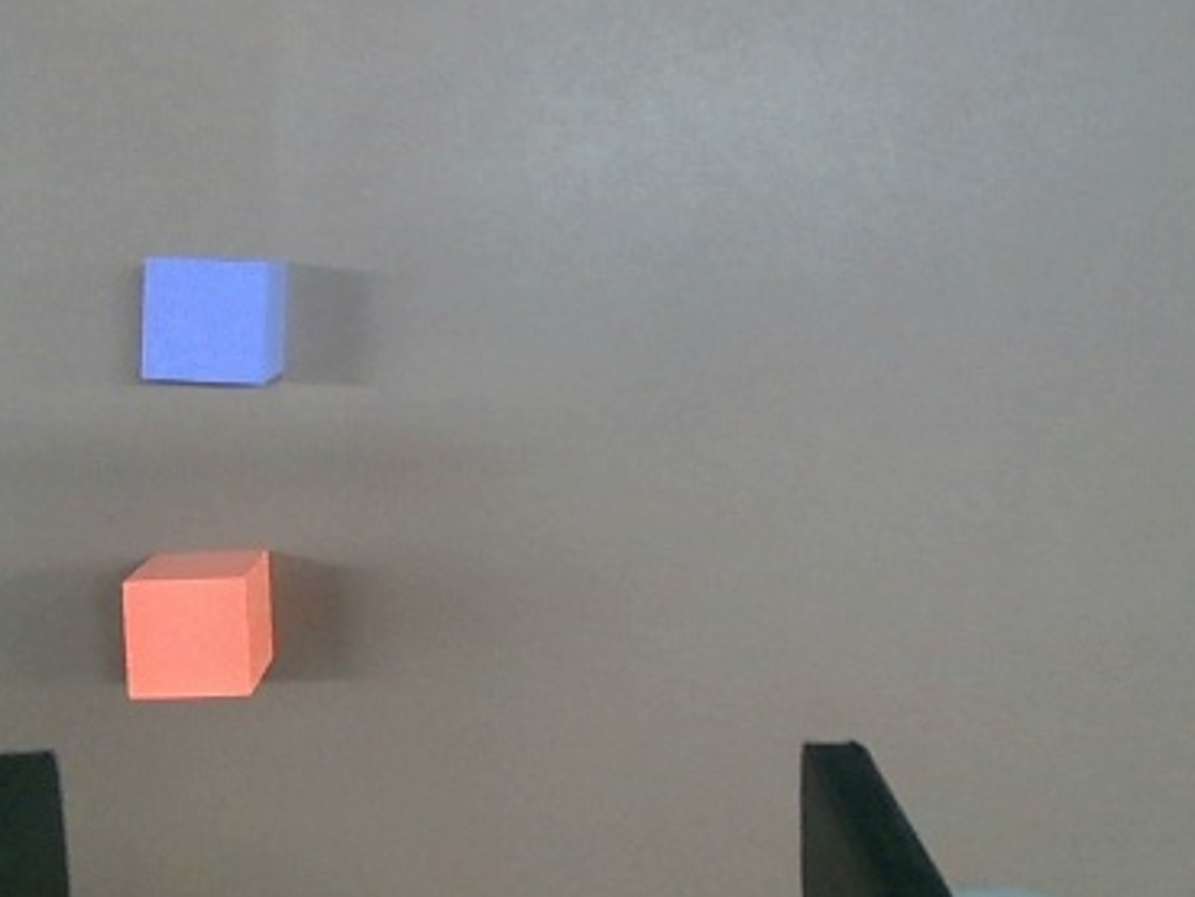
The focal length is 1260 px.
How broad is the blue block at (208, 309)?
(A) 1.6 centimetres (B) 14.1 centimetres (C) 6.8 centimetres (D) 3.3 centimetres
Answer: C
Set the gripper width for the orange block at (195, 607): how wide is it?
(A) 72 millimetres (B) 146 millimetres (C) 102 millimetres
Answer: A
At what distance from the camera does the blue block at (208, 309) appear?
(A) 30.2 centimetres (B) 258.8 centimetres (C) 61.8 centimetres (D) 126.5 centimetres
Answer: C
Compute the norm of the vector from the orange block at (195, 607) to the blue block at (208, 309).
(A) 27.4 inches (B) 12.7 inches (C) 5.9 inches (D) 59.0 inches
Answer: C
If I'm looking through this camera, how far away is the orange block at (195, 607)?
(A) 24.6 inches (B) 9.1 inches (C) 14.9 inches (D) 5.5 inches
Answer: A
